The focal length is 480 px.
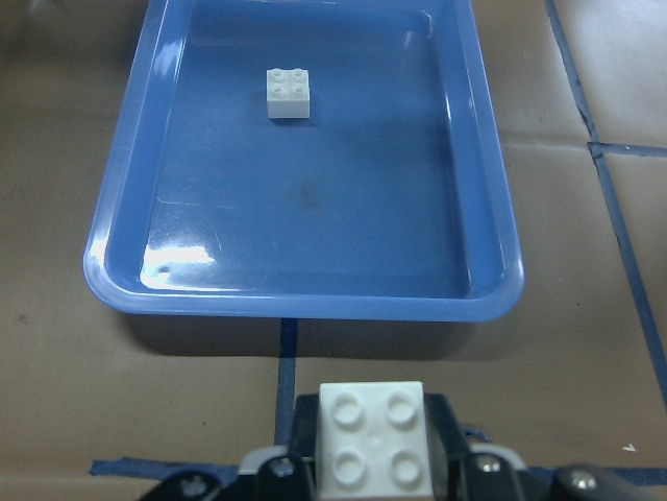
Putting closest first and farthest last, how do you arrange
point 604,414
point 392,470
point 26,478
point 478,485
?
1. point 478,485
2. point 392,470
3. point 26,478
4. point 604,414

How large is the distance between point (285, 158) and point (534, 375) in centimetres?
22.5

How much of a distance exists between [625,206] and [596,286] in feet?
0.254

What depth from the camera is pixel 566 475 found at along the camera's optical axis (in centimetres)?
10.6

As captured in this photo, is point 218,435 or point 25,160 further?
point 25,160

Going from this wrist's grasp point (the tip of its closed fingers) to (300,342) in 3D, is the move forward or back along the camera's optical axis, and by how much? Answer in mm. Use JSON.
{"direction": "forward", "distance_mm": 136}

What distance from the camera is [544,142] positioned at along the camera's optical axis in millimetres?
386

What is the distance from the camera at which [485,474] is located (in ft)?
0.356

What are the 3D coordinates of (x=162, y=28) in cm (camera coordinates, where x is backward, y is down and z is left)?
(-37.8, -17.2, 14.0)

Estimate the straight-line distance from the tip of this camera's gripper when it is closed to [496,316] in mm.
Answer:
143

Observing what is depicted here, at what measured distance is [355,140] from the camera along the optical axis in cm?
37.1

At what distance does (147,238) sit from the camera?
32.0 centimetres

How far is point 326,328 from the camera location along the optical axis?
30.1 cm

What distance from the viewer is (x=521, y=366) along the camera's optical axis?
299mm

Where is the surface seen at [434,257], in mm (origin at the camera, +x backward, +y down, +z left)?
(-329, 7, -64)

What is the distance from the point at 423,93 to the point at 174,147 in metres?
0.203

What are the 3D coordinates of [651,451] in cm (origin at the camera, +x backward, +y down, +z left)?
(-28.1, 12.0, -18.3)

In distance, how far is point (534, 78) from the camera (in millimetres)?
419

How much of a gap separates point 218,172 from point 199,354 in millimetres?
132

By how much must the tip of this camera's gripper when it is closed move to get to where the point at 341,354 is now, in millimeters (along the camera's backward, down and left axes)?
(-135, 5, 10)

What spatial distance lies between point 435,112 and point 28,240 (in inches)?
12.17

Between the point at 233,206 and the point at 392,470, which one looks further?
the point at 233,206

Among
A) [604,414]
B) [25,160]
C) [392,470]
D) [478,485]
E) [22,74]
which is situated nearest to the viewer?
[478,485]

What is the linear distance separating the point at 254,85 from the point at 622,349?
0.329 m

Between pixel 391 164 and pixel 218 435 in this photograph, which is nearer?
pixel 218 435

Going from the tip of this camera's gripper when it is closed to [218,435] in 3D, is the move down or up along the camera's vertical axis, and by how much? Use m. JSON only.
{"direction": "down", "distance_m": 0.045}

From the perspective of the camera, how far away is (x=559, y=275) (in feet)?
1.085
